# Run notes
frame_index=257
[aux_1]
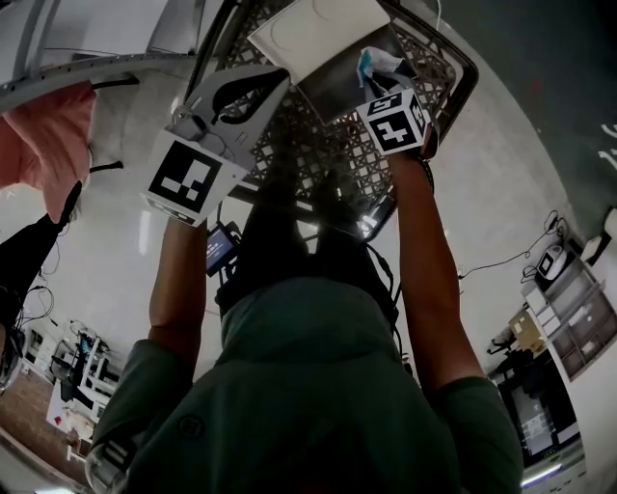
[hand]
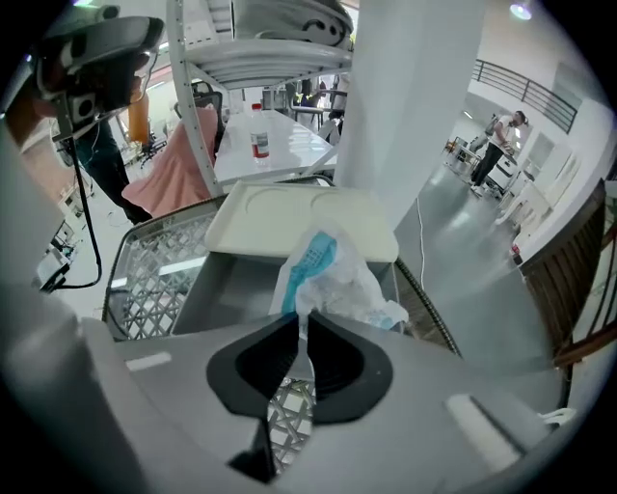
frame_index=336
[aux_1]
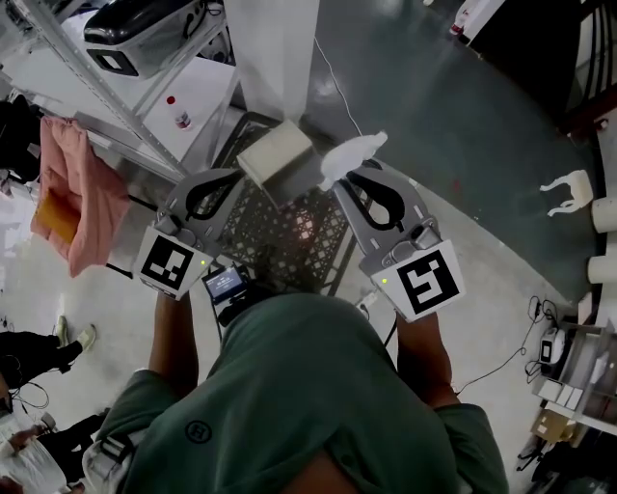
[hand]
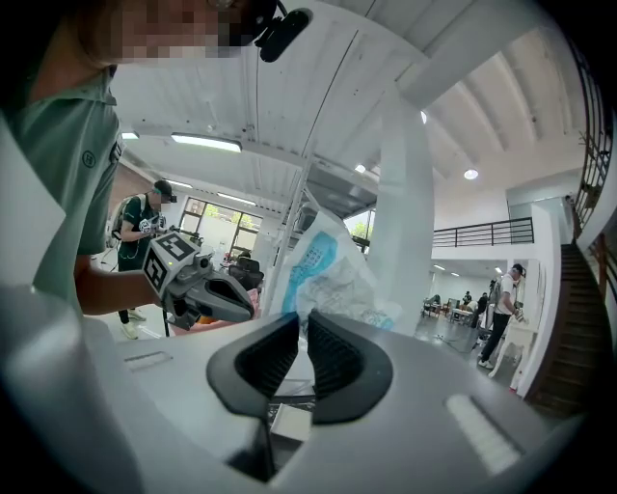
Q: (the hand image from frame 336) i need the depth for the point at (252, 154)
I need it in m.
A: About 2.077 m from the camera.
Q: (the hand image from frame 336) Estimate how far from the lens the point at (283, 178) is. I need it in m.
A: 3.129 m, roughly.
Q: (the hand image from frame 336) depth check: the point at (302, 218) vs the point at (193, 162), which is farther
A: the point at (193, 162)
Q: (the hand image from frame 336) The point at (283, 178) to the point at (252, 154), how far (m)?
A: It comes to 1.104 m.
